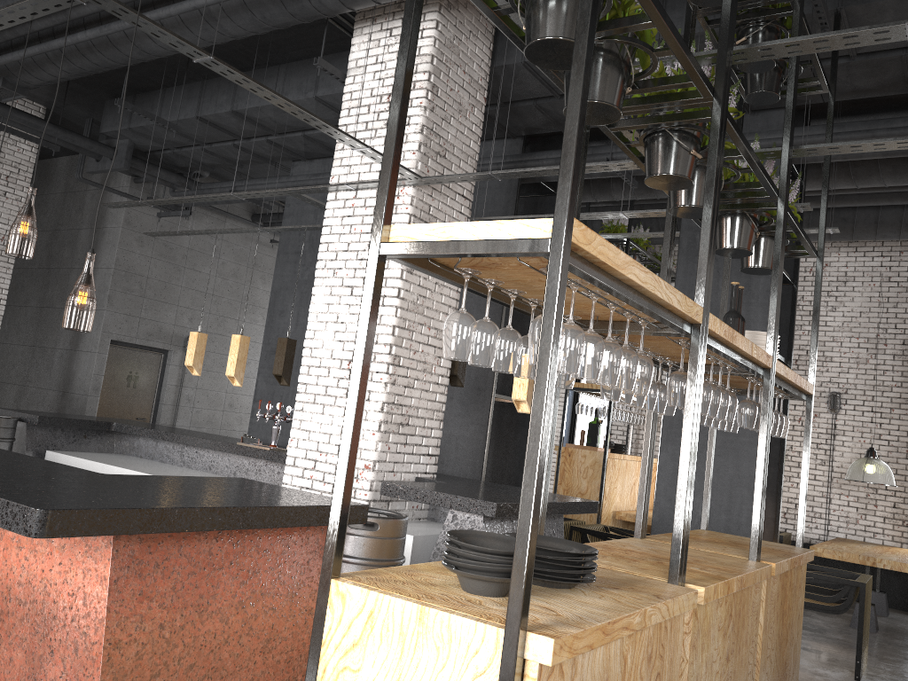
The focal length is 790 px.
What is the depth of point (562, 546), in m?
2.48
